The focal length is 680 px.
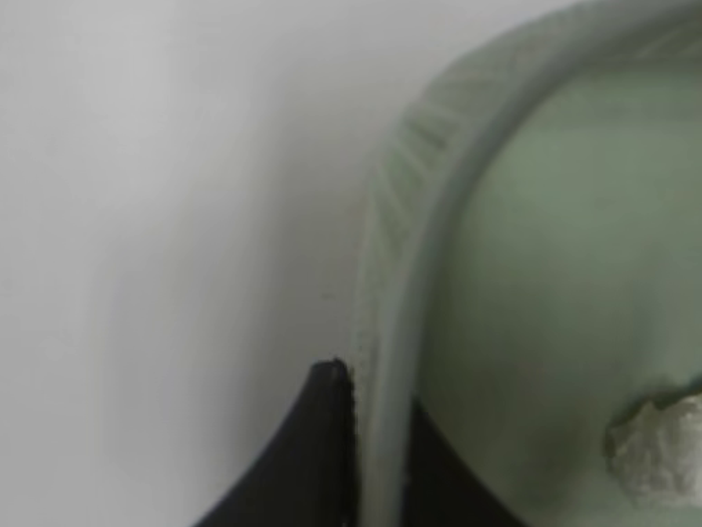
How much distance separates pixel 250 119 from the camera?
0.676ft

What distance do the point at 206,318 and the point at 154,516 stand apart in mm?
73

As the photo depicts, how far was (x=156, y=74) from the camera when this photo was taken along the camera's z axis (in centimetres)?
20.1

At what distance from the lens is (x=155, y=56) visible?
200mm

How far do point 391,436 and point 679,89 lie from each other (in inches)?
5.26

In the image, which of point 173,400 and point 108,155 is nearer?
point 108,155

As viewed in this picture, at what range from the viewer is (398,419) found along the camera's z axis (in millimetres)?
97

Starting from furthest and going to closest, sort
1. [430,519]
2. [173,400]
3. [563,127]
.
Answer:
1. [173,400]
2. [563,127]
3. [430,519]

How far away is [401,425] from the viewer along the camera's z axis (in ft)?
0.31

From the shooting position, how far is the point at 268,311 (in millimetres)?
221

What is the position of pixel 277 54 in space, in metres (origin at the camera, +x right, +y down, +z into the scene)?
(-0.022, -0.063, 0.202)

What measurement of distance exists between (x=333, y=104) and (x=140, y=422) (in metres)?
0.12

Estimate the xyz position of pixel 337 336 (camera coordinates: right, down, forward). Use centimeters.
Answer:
(-0.4, 2.4, 22.5)

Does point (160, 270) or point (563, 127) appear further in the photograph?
point (160, 270)

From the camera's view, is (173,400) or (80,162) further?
(173,400)

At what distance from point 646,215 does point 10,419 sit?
0.670ft

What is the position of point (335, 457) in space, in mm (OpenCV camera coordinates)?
(-2, 25, 89)

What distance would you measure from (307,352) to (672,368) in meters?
0.11

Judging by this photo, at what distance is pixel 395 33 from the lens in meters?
0.20

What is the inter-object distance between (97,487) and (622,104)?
20.2 cm

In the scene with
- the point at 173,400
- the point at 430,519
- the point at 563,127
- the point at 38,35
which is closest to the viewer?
the point at 430,519

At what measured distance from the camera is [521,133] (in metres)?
0.17

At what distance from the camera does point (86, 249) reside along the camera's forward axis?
0.697 ft
